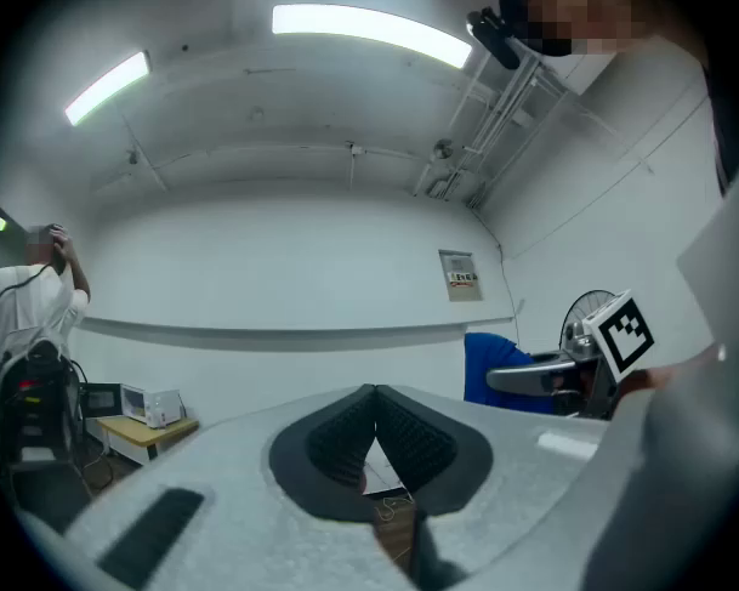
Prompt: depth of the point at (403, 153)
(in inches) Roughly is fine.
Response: Roughly 59 in.

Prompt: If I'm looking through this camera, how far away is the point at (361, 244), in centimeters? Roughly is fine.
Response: Roughly 157 cm.

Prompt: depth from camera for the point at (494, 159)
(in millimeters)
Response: Roughly 1597 mm.

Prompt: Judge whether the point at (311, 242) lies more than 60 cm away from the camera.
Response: Yes.

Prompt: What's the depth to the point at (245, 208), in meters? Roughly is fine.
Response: Roughly 1.45 m.

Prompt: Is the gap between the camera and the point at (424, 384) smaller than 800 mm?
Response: No.

